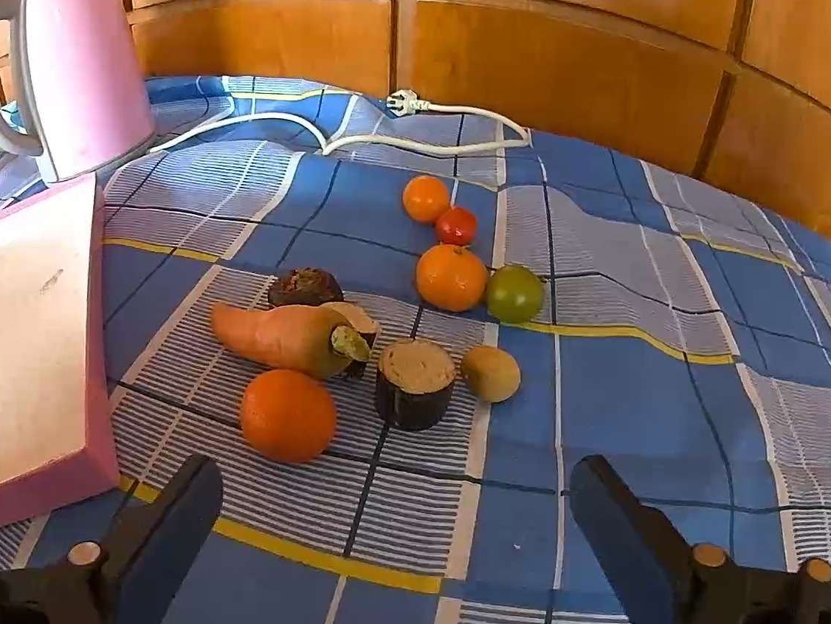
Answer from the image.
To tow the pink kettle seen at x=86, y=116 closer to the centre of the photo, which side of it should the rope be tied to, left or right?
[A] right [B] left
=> [A]
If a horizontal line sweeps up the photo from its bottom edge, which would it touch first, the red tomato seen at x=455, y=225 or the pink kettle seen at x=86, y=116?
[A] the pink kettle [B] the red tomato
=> [B]
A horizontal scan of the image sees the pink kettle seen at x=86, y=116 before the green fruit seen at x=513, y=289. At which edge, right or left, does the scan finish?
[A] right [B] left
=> [A]
